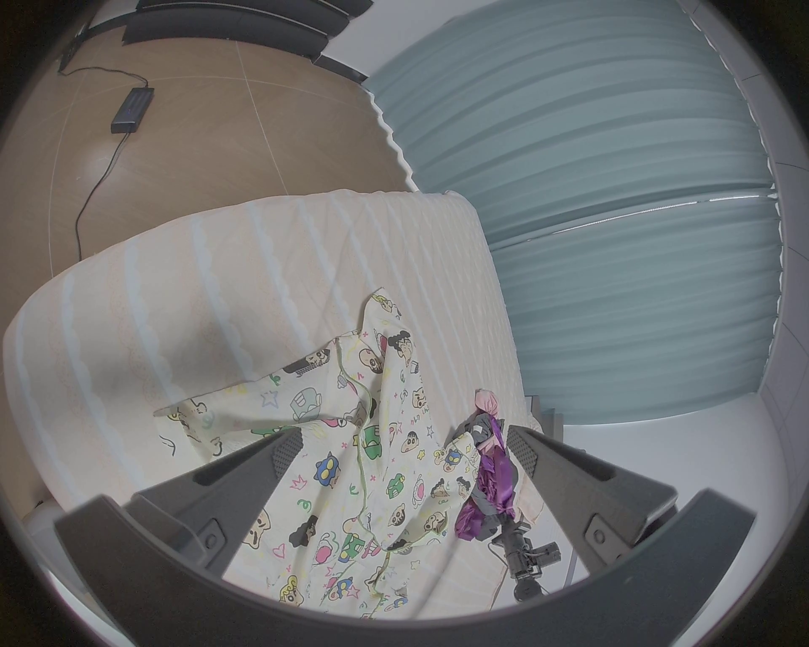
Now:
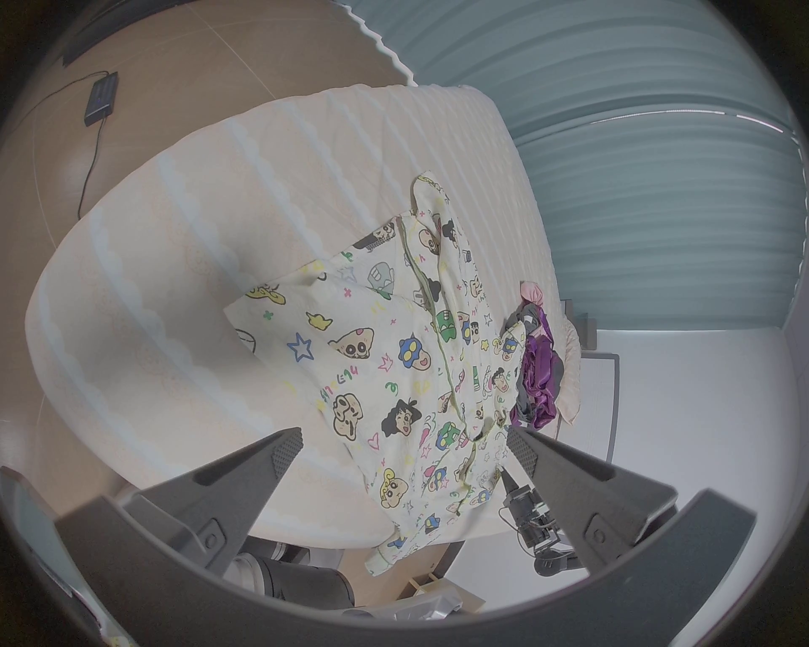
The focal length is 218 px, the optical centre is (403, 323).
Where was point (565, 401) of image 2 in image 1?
[526, 500]
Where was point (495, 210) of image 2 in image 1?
[455, 321]
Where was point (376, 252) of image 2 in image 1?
[306, 377]
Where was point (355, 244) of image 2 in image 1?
[286, 367]
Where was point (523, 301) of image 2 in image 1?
[477, 410]
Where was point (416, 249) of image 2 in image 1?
[354, 367]
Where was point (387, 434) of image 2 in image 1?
[295, 545]
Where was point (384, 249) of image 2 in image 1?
[314, 374]
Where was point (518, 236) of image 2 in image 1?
[479, 343]
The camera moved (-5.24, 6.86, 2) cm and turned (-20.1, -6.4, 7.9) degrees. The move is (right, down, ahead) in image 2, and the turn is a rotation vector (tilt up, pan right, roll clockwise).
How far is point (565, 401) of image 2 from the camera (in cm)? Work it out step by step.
Match in image 1: (526, 500)
Lens distortion: too large to triangulate
Depth ≈ 116.3 cm
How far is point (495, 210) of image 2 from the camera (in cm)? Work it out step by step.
Match in image 1: (455, 321)
Lens distortion: too large to triangulate
Depth ≈ 51.0 cm
